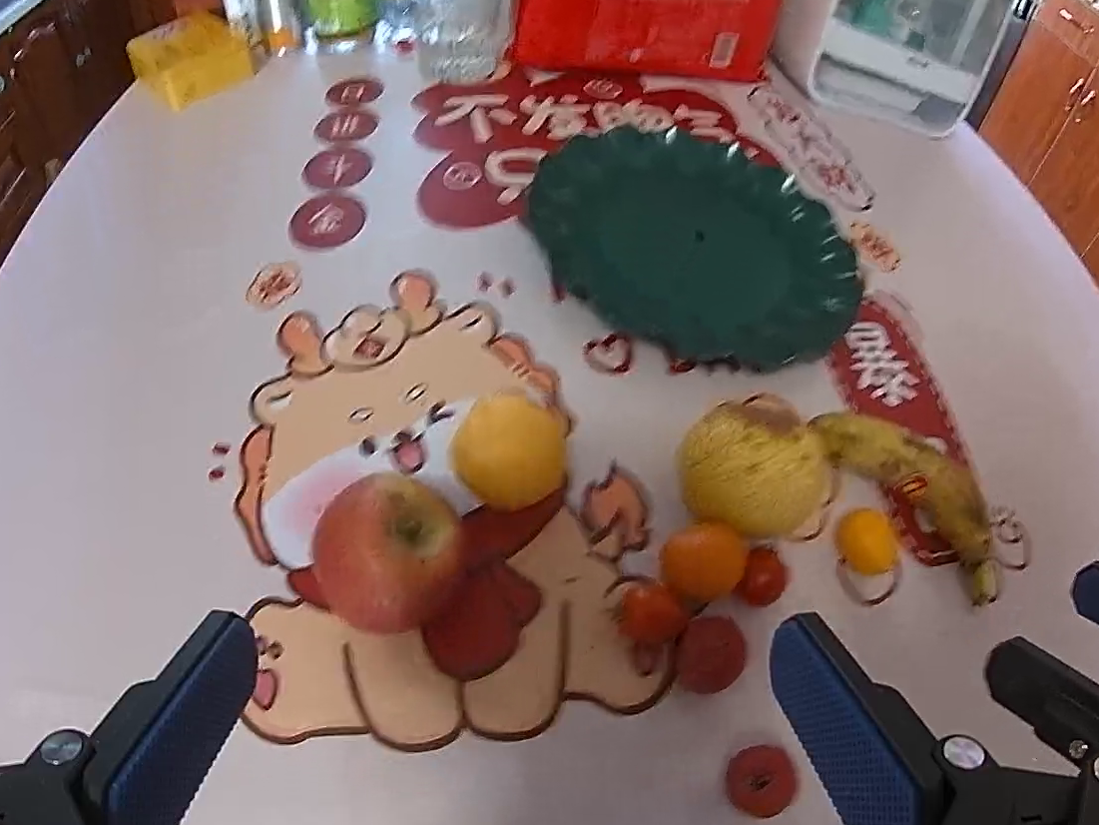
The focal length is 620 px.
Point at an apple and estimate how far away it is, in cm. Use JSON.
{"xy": [391, 552], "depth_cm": 22.5}
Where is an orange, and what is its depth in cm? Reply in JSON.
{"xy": [511, 445], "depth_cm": 26.3}
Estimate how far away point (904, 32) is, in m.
0.449
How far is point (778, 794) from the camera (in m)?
0.206
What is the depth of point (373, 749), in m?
0.236
